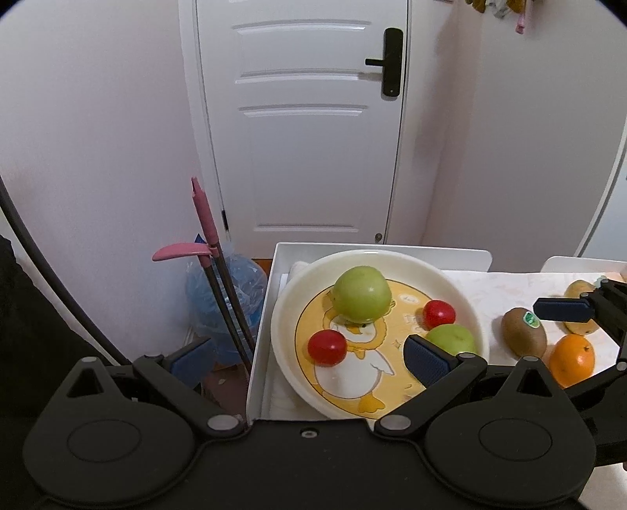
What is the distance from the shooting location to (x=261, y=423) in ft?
0.201

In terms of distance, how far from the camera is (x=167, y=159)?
34.01 inches

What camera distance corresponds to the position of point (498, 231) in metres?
0.709

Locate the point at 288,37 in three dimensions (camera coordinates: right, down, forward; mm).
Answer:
(-77, -828, 789)

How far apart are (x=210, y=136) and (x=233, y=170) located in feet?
0.596

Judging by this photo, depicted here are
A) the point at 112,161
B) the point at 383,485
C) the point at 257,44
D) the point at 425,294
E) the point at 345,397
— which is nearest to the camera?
the point at 383,485

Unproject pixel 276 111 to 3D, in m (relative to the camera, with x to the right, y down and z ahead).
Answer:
(-0.128, -0.610, 0.992)

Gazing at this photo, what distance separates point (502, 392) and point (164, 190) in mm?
1019

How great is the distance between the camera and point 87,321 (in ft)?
1.001

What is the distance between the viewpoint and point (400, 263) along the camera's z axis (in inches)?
12.45

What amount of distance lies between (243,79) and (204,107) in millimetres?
194

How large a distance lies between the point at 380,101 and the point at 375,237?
652mm

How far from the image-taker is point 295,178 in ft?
3.905

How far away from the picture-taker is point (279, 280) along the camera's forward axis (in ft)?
0.985

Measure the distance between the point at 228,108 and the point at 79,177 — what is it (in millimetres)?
690

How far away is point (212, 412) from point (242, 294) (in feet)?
2.613

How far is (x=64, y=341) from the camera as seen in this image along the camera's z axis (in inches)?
12.13

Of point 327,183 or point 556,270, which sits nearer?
point 556,270

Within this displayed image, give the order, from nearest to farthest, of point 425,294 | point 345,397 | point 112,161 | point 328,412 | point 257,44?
point 328,412, point 345,397, point 425,294, point 112,161, point 257,44

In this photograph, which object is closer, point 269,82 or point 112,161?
point 112,161

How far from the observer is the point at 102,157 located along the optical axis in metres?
0.538

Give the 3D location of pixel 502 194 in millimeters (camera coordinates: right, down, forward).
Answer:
(537, -217, 670)

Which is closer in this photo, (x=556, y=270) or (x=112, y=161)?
(x=556, y=270)
